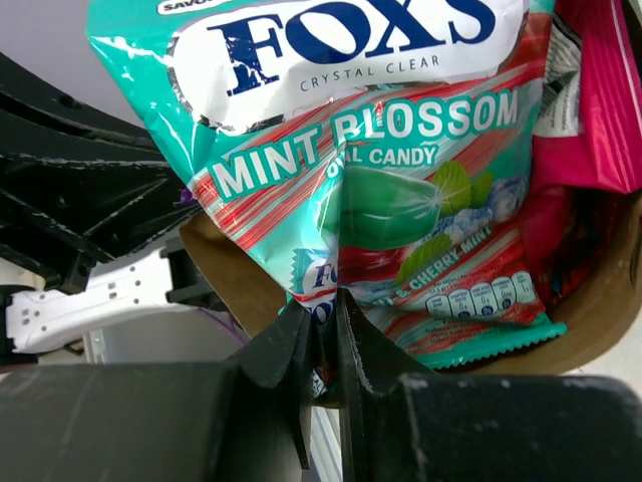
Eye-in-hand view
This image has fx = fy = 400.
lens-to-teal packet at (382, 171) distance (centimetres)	13.2
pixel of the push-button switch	not in the image
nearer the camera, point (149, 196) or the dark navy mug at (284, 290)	dark navy mug not visible
